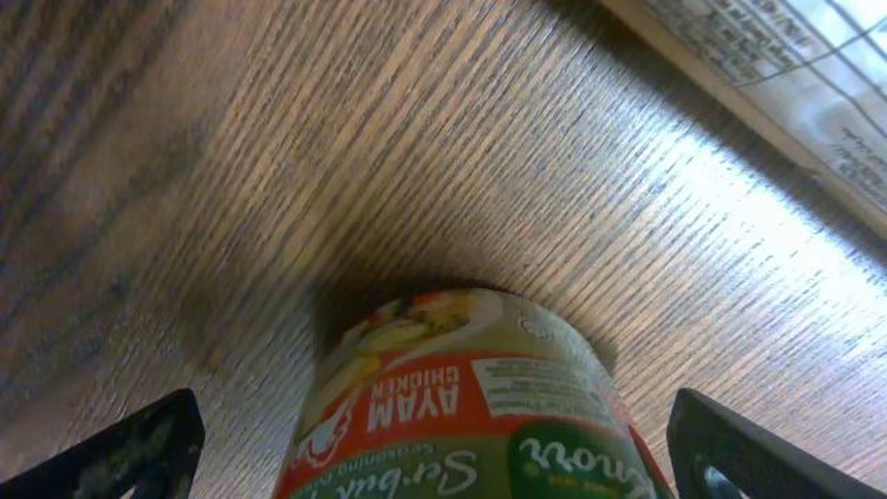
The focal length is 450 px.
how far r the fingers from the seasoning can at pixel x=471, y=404 About 3.6 cm.
